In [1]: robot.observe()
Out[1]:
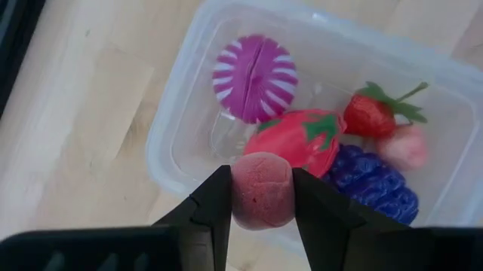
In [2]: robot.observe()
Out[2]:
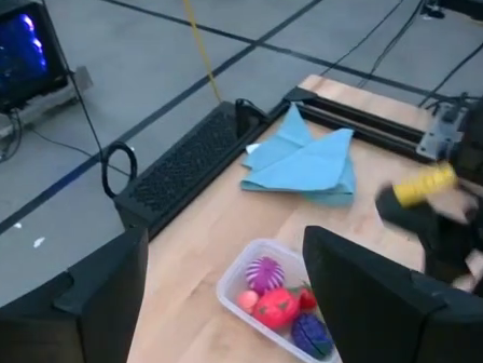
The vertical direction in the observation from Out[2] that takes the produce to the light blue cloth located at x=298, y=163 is up.
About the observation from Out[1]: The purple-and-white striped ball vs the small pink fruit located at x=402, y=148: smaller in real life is the small pink fruit.
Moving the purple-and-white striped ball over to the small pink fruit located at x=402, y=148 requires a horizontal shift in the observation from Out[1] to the right.
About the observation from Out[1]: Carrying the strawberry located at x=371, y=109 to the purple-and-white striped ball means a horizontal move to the left in the frame.
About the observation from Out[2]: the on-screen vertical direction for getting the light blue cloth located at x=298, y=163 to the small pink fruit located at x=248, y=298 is down
